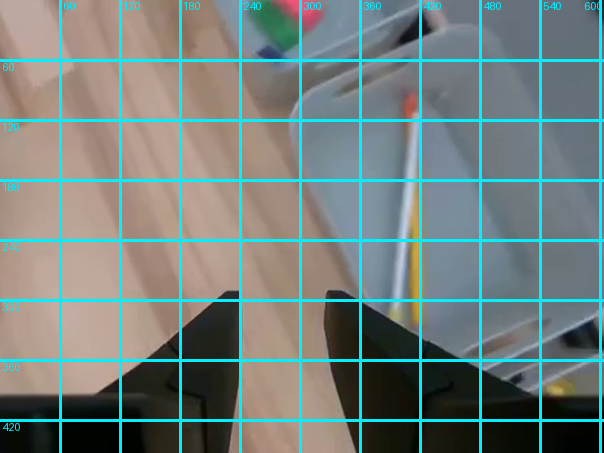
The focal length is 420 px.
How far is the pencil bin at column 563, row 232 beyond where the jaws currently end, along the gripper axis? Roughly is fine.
Approximately 16 cm.
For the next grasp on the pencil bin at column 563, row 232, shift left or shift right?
Right.
